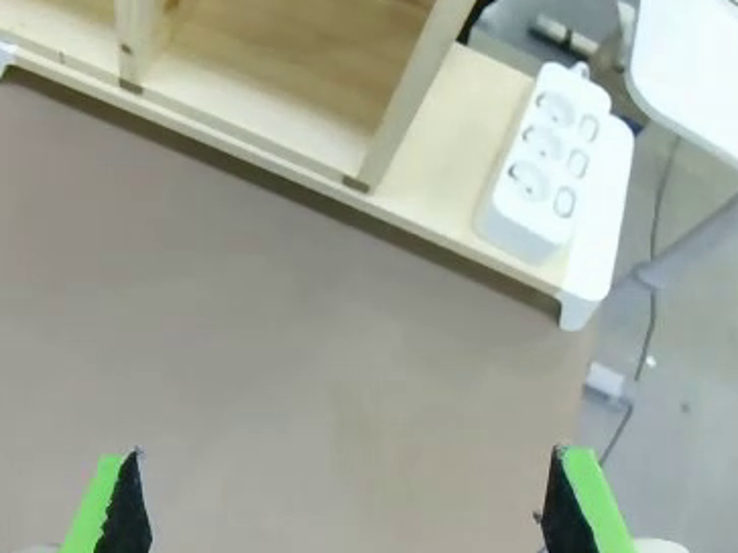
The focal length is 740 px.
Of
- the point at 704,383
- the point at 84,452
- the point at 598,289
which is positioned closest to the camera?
the point at 84,452

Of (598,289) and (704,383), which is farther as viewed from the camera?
(704,383)

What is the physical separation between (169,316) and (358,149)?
19.1 centimetres

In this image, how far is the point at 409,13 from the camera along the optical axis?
1.997 feet

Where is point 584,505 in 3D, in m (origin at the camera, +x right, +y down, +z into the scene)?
(0.036, 0.038, 0.115)

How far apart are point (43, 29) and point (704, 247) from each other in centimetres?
96.6

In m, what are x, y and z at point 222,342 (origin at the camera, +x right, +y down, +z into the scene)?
(-0.109, 0.050, 0.540)

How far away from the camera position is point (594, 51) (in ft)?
6.77

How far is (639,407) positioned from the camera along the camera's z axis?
65.12 inches

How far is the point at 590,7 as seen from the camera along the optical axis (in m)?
2.21

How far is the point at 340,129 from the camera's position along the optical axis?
1.832 ft

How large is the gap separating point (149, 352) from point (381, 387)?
177 millimetres

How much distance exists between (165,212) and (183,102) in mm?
90

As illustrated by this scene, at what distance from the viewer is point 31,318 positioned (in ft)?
1.67

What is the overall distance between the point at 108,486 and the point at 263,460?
1.340ft

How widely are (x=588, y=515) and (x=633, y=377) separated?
5.541ft

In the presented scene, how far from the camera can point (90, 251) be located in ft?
1.77

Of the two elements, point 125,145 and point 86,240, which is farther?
point 125,145

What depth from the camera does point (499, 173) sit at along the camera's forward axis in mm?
555

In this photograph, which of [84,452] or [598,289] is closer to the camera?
[84,452]

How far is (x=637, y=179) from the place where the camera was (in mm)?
1938

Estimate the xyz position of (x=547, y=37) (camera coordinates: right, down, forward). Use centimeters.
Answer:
(53.9, -70.8, 207.6)

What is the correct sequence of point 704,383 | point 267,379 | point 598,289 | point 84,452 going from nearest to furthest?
point 84,452 < point 267,379 < point 598,289 < point 704,383
